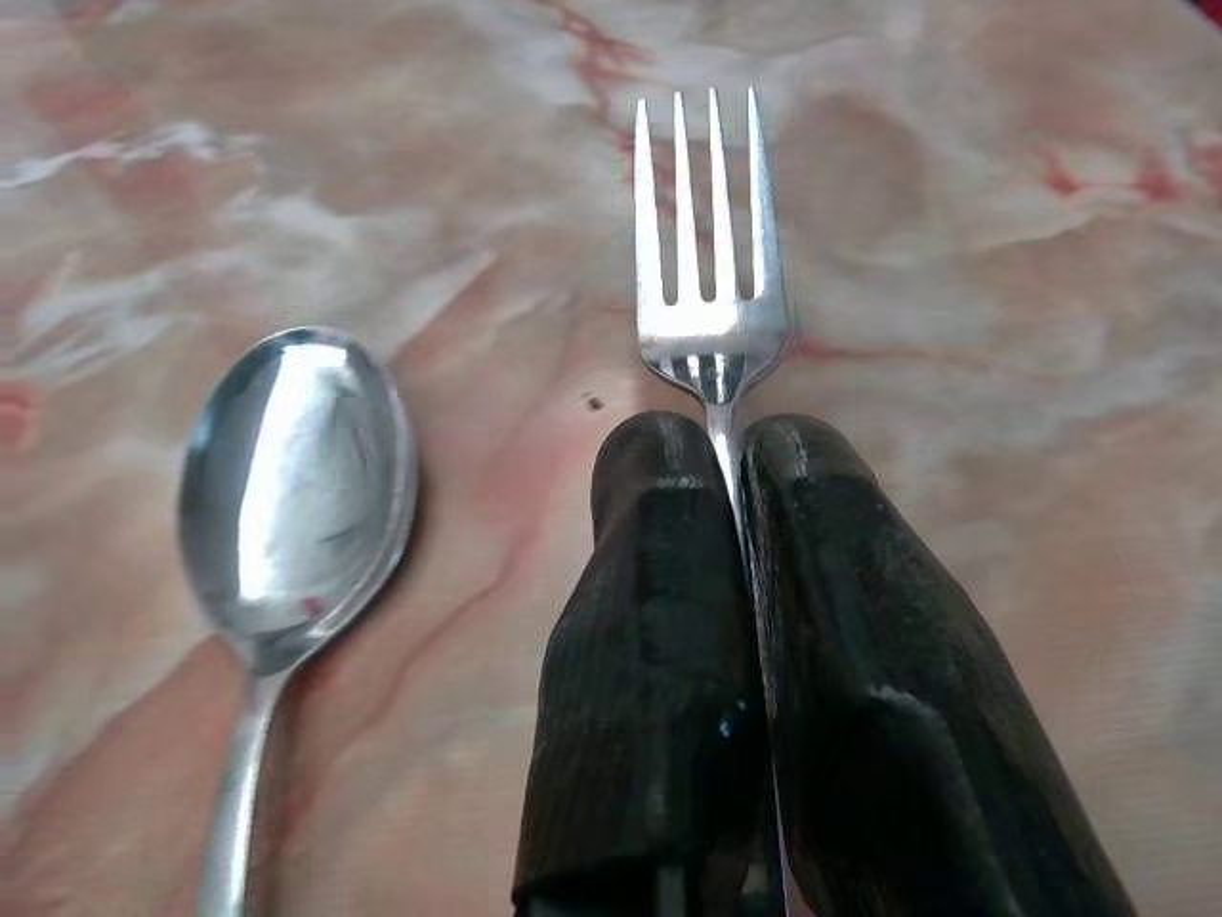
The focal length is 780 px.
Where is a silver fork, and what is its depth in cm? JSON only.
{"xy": [715, 344], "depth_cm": 12.8}
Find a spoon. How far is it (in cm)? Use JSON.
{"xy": [298, 469], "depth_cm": 13.1}
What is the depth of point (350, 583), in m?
0.127
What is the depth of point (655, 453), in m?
0.089
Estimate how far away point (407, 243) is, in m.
0.195
